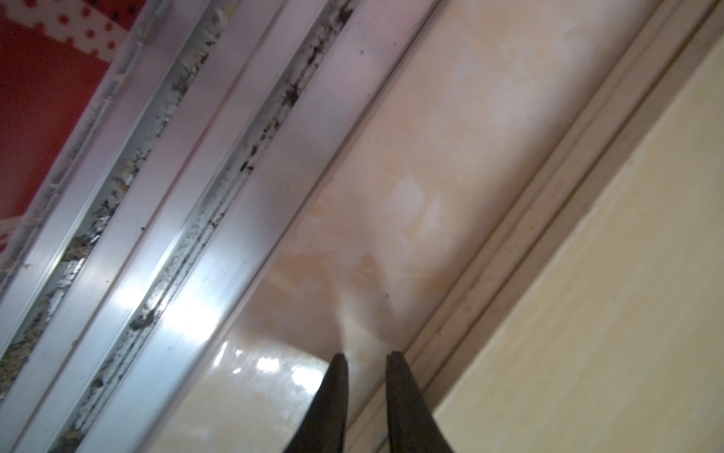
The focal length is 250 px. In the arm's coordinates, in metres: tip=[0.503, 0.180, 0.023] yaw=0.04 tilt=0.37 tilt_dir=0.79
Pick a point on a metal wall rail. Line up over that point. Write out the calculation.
Metal wall rail: at (383, 25)
Going straight down, the gripper lands at: (362, 357)
Gap right in the image ≈ 0.012 m
Gap up in the image ≈ 0.114 m
Image right, in the arm's axes = (cos(yaw), sin(yaw)) = (cos(0.04), sin(0.04)) = (0.999, 0.040)
Image up, in the arm's axes = (-sin(yaw), cos(yaw)) = (-0.040, 0.999)
Move = gap right × image right + gap up × image up = 0.012 × (0.999, 0.040) + 0.114 × (-0.040, 0.999) = (0.007, 0.114) m
New position = tip + move = (0.503, 0.180) + (0.007, 0.114) = (0.510, 0.294) m
Length of the move = √(0.007² + 0.114²) = 0.114 m
Lined up before moving (within 0.02 m)? 0.114 ≥ 0.02, so no
